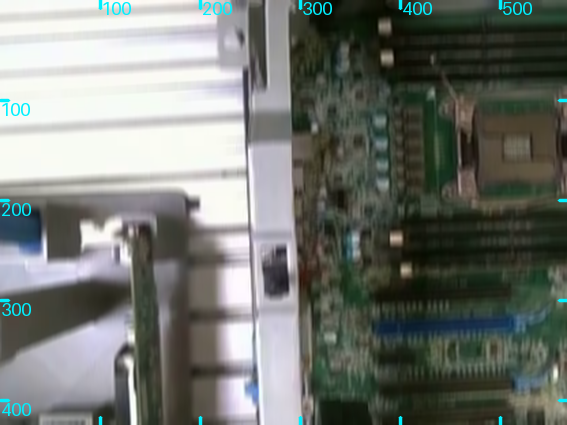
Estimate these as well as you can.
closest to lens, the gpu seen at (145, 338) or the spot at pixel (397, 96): the gpu seen at (145, 338)
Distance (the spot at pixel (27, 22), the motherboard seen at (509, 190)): 354 mm
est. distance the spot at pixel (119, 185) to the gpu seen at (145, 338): 122 mm
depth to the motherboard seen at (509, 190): 352 mm
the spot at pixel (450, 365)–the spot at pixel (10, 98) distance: 359 mm
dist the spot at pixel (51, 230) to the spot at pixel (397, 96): 241 mm
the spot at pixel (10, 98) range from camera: 391 mm
